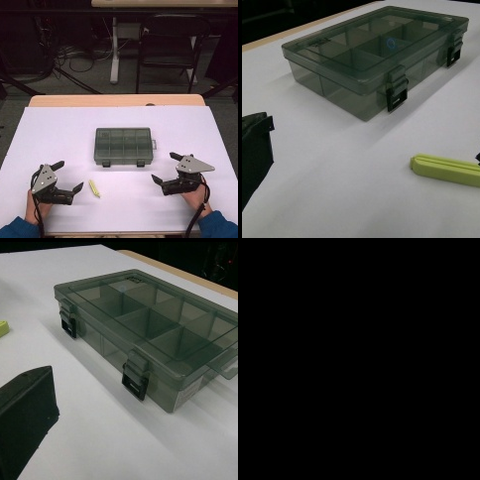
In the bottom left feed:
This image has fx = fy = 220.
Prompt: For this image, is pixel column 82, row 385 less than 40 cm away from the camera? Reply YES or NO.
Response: YES.

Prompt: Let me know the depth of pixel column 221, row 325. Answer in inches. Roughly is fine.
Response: Around 9 in.

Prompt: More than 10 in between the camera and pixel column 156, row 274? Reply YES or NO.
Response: YES.

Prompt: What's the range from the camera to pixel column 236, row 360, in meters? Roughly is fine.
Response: Around 0.19 m.

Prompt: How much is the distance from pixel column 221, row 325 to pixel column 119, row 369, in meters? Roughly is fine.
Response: Around 0.13 m.

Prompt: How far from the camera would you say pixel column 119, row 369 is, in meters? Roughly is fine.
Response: Around 0.22 m.

